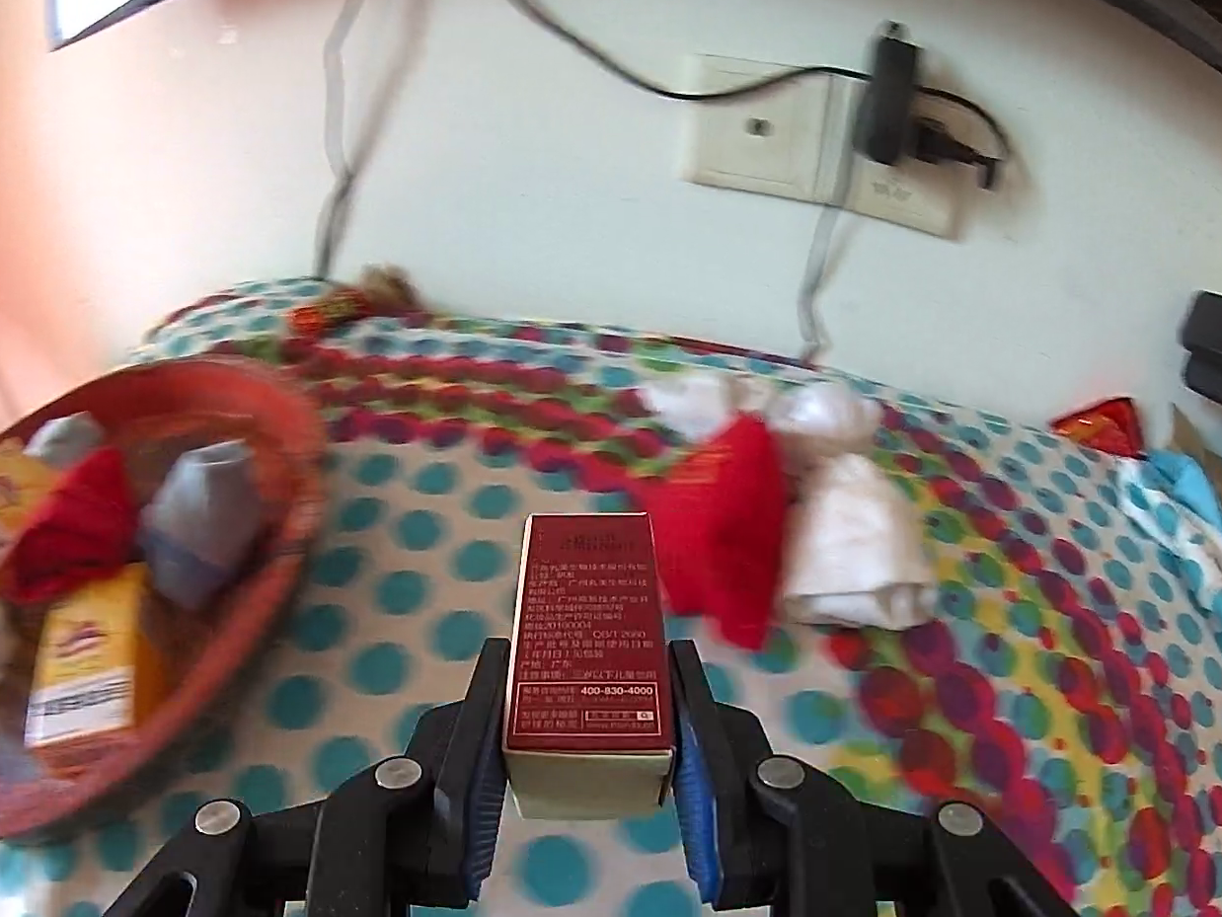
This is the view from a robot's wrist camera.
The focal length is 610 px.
Question: Which way should the camera turn, left or right, for the basin near (237,644) to still be visible after whatever is at the centre of the current view has left the frame?
(A) right
(B) left
Answer: B

Question: Pushing the wall socket rightward: does that bring it nearer the image centre?
(A) yes
(B) no
Answer: B

